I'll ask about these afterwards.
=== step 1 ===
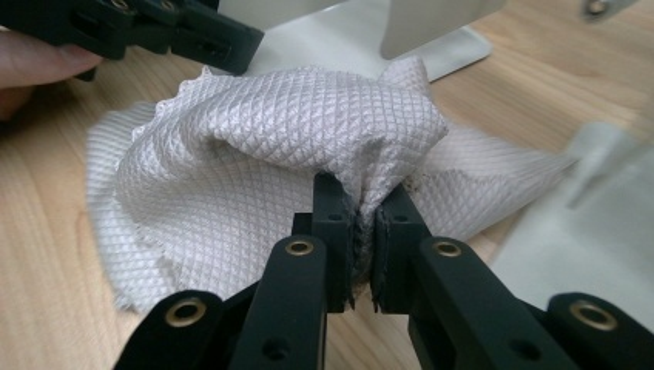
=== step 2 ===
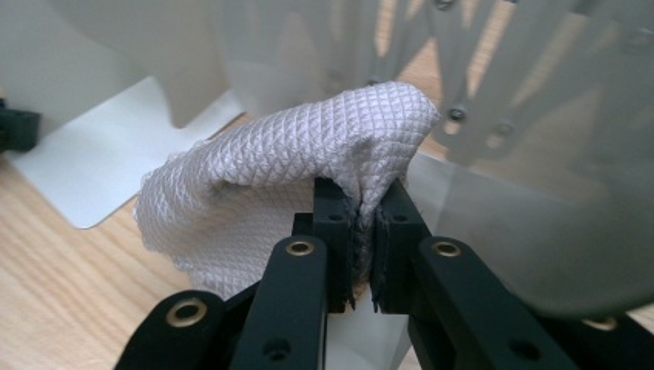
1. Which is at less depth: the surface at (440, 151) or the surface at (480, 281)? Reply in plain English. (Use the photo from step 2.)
Checking the surface at (440, 151) against the surface at (480, 281), the one with less depth is the surface at (480, 281).
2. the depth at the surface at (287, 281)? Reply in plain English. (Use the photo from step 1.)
The camera sees the surface at (287, 281) at a depth of 63 millimeters.
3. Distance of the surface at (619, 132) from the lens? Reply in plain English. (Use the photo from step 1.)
From the lens, the surface at (619, 132) is about 144 millimeters away.
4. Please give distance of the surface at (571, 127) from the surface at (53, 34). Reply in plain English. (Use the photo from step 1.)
Taking depth into account, the surface at (571, 127) and the surface at (53, 34) are 210 millimeters apart.
